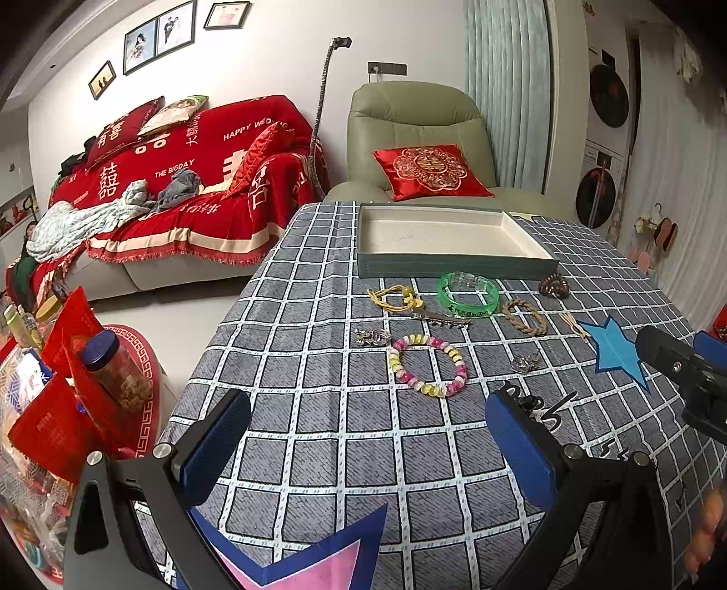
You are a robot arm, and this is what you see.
**Question:** What is the Euclidean distance between the spot at (375, 131) and the spot at (520, 259) in m? No need to be exact. Number only.
**Answer:** 1.18

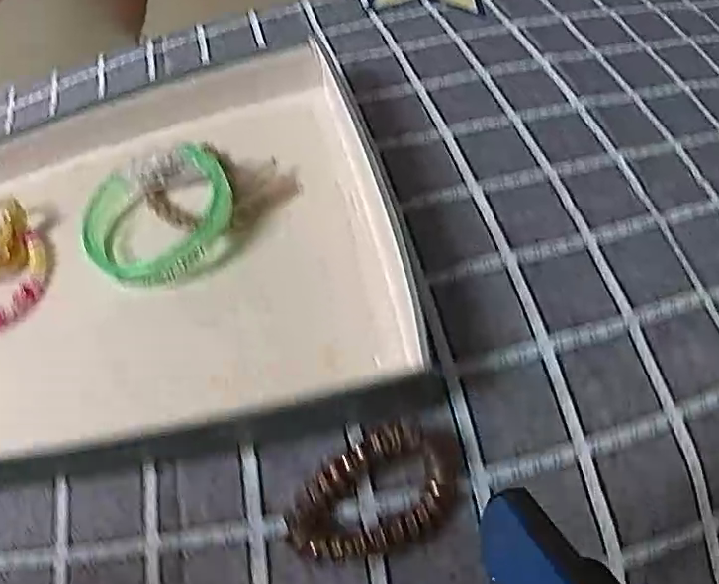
**Question:** What is the Euclidean distance between the spot at (84, 244) and the spot at (0, 576) in m? No need to be exact. Number only.
**Answer:** 0.15

